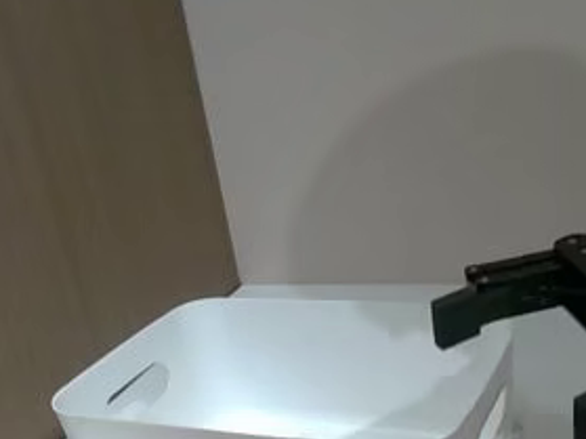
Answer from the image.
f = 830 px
Prompt: Please tell me the depth of point 507,362 as seen from the camera.
Response: 59.7 cm

Prompt: Check whether point 337,164 lies at a greater depth than point 59,133.
Response: Yes

Prompt: farther from camera: point 557,286 than point 116,26?
Response: No

Prompt: What is the distance between point 557,286 and point 131,236, measured point to point?
Response: 62.3 cm

Prompt: Estimate the distance from the camera to point 578,202.
Response: 87.9 cm

Prompt: Let me know the depth of point 131,236.
Response: 87.4 cm

